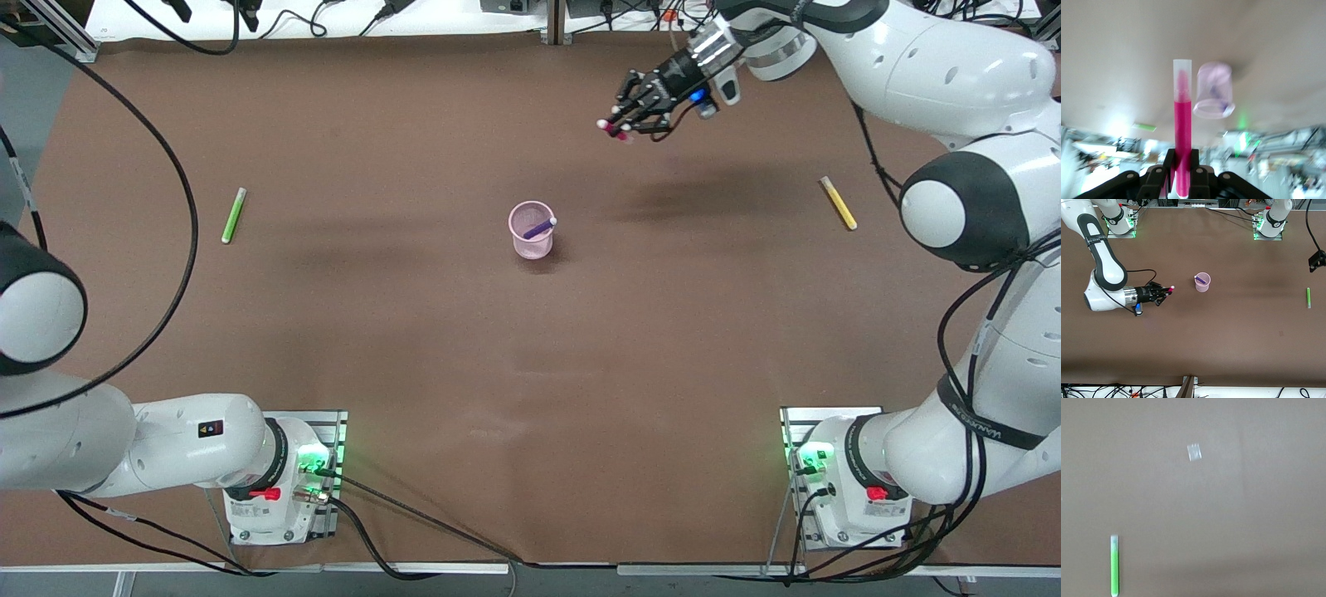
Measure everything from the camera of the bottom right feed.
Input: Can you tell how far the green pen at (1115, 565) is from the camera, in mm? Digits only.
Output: 629
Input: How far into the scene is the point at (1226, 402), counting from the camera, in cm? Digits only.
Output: 60
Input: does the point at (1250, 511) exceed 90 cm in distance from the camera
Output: no
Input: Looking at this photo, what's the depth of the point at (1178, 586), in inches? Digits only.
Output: 24
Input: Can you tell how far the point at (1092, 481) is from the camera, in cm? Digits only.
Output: 64
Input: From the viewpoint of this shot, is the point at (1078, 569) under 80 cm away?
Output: yes
